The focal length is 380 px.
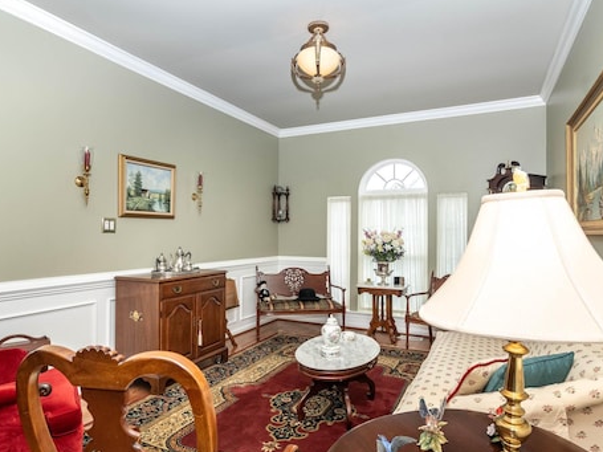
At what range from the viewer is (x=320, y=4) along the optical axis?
2.73m

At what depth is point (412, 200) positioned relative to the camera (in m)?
5.15

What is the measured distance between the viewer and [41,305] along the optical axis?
2872mm

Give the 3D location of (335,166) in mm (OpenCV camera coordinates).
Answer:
(501, -865, 5592)

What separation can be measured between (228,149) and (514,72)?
327 centimetres

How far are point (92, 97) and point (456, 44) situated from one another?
3147 mm

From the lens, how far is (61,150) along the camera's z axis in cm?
303

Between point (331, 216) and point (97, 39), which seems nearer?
point (97, 39)

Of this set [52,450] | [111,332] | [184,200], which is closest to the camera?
[52,450]

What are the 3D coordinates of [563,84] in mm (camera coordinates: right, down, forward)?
(2322, -1253, 3424)

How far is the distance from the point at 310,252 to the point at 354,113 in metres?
2.07

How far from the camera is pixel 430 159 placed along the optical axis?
504cm

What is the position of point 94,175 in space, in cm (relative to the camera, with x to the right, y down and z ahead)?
(-177, -43, 326)

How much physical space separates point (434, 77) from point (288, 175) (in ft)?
8.57

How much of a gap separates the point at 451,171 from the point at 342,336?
2866 millimetres

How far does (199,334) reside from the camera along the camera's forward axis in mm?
3540

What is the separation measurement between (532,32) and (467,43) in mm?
480

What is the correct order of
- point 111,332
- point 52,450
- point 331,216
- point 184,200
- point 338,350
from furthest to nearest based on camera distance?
point 331,216 > point 184,200 > point 111,332 > point 338,350 > point 52,450

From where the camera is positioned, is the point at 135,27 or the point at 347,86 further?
the point at 347,86

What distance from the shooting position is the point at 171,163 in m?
4.03

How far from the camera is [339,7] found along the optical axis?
277 centimetres

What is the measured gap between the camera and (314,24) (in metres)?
2.92

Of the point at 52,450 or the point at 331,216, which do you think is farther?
the point at 331,216
